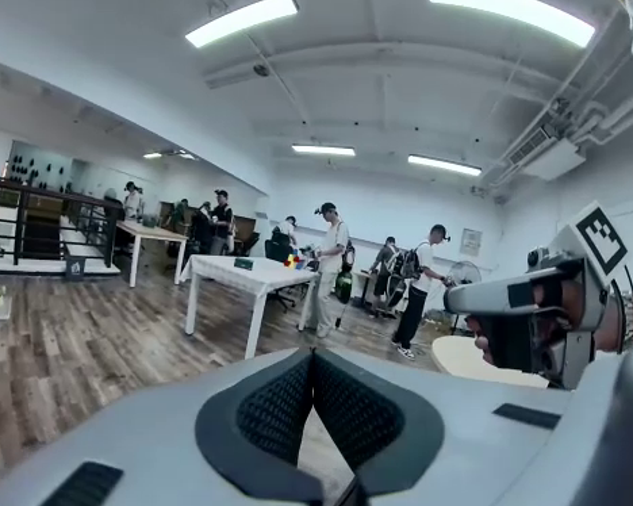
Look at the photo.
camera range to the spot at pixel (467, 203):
15 feet
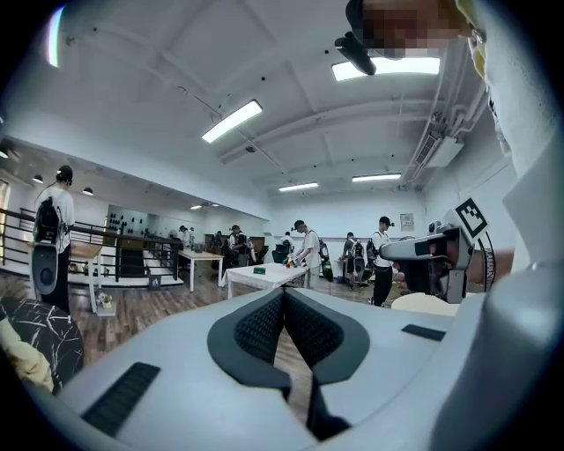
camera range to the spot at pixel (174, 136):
9 feet
